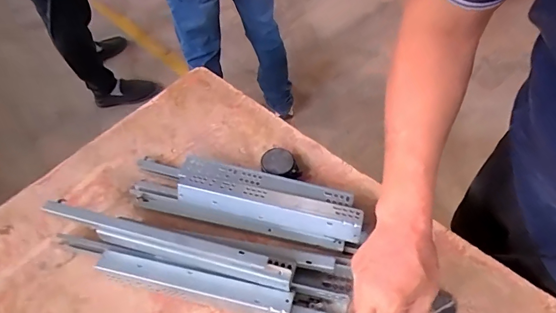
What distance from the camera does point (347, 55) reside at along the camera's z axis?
1.902 metres

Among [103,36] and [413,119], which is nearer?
[413,119]

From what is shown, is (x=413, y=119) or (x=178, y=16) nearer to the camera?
(x=413, y=119)

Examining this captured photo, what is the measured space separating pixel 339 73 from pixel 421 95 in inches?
58.10

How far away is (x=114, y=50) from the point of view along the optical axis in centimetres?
192.6

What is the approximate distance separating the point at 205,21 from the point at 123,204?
0.773 m

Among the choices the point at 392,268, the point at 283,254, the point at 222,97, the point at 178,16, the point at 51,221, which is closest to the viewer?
the point at 392,268

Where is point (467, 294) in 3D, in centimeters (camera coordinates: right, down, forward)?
(25.7, 18.6, 52.8)

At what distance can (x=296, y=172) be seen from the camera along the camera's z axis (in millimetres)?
637

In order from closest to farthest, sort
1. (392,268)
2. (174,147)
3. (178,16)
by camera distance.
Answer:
(392,268) → (174,147) → (178,16)

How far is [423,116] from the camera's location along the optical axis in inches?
16.07

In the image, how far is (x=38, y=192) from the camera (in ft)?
2.121

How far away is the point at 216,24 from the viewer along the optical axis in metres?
1.256

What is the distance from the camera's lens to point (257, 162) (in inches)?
26.06

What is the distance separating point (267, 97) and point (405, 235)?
125.1 cm

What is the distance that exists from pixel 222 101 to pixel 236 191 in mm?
246

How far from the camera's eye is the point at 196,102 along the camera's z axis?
757 millimetres

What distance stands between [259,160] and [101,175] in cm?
26.8

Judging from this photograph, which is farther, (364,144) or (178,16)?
(364,144)

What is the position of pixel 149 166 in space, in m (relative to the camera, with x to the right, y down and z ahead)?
(-0.215, 0.017, 0.652)

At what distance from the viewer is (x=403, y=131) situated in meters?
0.426

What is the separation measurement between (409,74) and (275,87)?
1.217m

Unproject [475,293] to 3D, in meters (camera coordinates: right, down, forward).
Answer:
(0.268, 0.186, 0.528)
